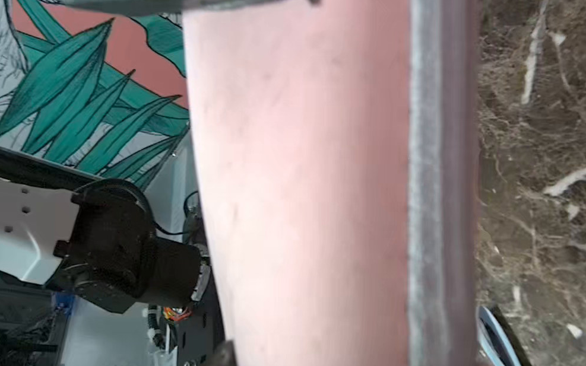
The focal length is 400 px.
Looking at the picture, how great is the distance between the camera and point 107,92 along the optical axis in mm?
655

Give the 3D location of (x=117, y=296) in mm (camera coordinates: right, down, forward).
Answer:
(-159, 95, 405)

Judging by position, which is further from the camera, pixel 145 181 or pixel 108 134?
pixel 145 181

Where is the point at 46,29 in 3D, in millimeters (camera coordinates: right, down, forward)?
(-338, -203, 573)

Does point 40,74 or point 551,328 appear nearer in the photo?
point 551,328

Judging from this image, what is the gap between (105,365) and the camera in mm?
636

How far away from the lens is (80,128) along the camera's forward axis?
692mm

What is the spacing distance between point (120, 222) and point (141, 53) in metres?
0.309

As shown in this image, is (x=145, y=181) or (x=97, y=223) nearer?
(x=97, y=223)

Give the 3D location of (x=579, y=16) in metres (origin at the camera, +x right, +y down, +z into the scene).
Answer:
(0.171, -0.092, 0.212)

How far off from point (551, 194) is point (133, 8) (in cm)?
21.3

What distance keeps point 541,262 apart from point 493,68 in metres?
0.121

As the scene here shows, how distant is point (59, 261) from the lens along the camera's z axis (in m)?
0.362

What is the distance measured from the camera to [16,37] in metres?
0.574

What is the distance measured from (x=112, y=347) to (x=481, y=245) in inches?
22.62

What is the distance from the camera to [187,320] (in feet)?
1.462

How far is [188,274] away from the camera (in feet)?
1.470

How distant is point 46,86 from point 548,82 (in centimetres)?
66.8

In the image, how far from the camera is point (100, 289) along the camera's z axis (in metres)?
0.390

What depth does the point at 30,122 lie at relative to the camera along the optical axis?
666mm

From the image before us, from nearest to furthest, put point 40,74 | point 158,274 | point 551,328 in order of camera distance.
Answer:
1. point 551,328
2. point 158,274
3. point 40,74

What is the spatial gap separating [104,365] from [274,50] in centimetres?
68.0

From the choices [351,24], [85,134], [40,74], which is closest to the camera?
[351,24]
